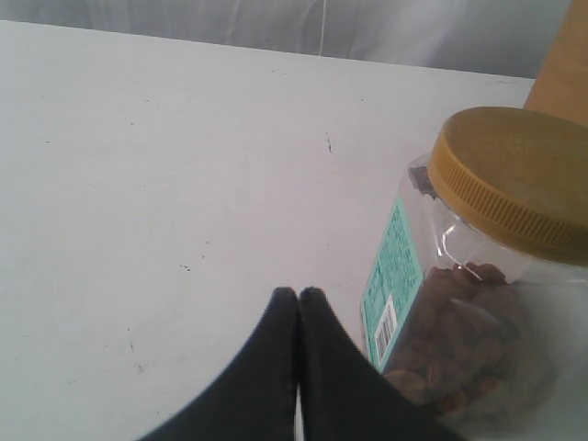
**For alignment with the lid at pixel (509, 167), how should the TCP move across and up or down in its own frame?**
right: 8.5 centimetres and up: 2.0 centimetres

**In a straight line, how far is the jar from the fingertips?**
10.0 centimetres

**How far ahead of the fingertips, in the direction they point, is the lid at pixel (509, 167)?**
7.4 centimetres

